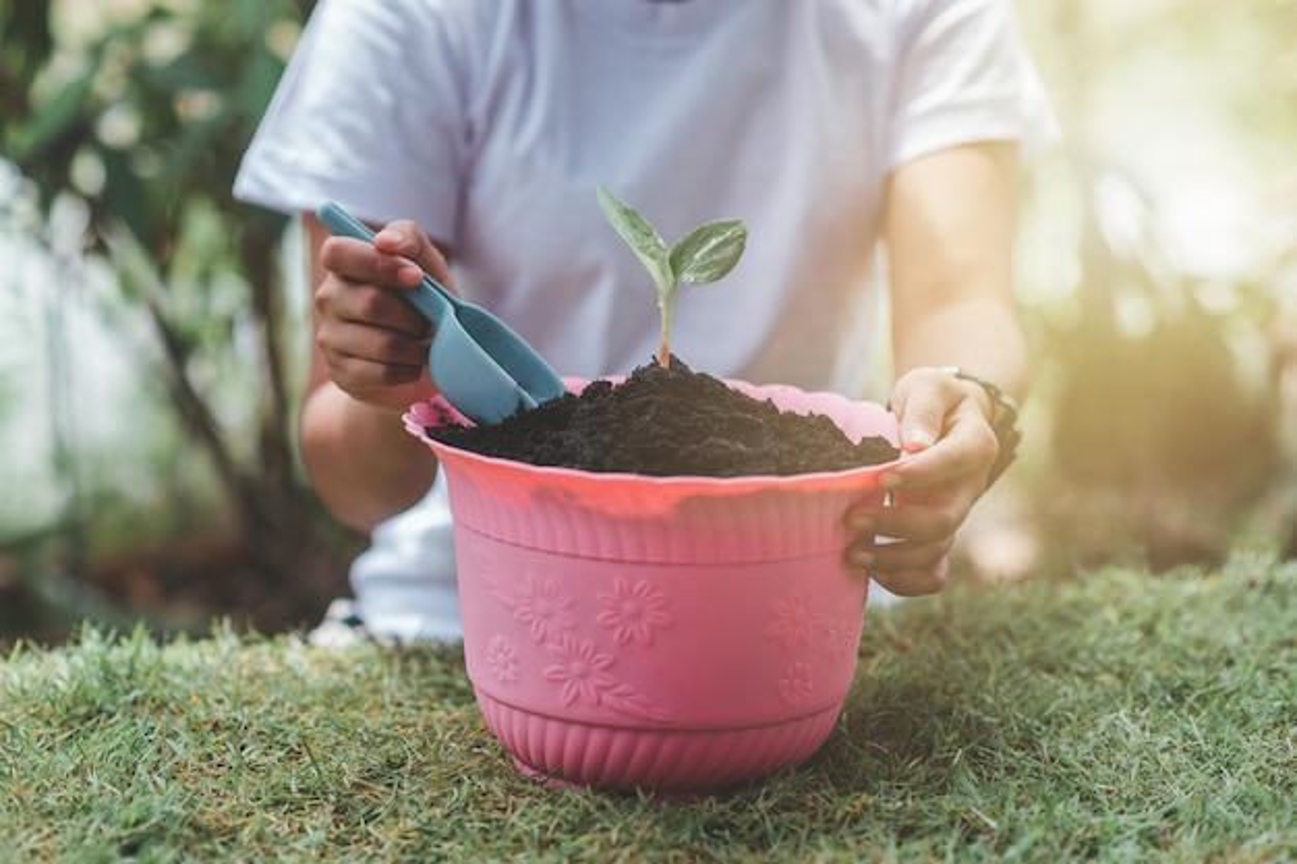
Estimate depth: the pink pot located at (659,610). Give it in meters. 0.938 meters
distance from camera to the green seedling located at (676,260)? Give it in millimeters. 1050 millimeters
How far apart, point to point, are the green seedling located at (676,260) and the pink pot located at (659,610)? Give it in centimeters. 20.6 centimeters
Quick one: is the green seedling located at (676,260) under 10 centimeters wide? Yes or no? yes
